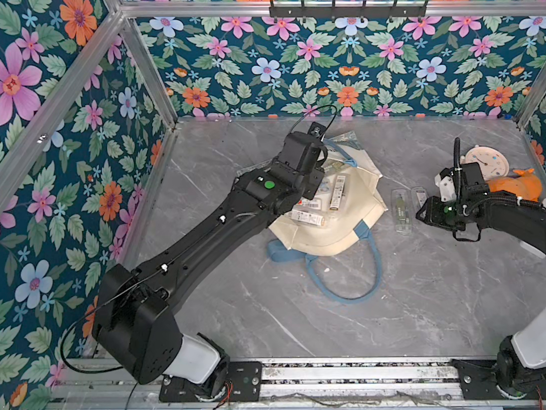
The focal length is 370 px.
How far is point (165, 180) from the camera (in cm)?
110.2
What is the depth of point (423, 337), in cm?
81.5
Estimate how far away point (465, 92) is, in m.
1.19
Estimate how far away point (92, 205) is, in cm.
89.4
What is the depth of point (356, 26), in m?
1.02
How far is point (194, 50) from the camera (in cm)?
106.5
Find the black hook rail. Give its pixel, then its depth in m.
(303, 12), 0.940 m
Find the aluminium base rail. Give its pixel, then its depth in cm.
(282, 384), 77.2 cm
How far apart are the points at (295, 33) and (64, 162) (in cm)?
64.0
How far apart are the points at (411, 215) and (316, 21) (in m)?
0.59
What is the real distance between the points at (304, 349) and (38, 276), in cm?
56.0
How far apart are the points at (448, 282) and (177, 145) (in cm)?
90.1
